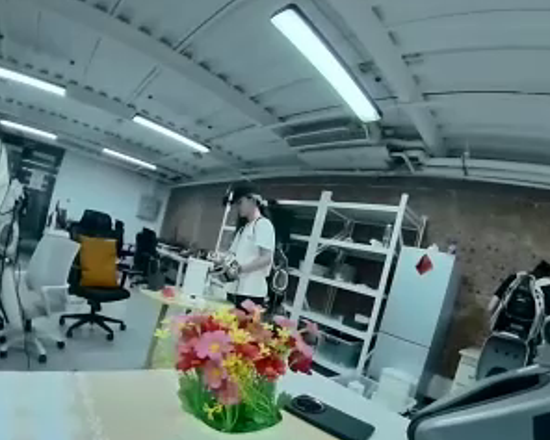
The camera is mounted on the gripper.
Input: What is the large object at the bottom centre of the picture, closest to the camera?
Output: A bunch of colourful flowers
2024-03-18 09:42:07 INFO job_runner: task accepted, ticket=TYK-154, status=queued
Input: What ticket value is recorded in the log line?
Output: The ticket value in the log line is TYK-154.
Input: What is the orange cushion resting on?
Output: The orange cushion is resting on a black office chair.
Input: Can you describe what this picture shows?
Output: It shows a workshop or office space with a person standing near a tall set of shelves, office chairs to the left, and a table in the foreground.
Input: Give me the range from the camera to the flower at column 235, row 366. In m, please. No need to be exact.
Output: 0.2
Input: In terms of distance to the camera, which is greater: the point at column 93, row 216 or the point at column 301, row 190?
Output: point at column 301, row 190
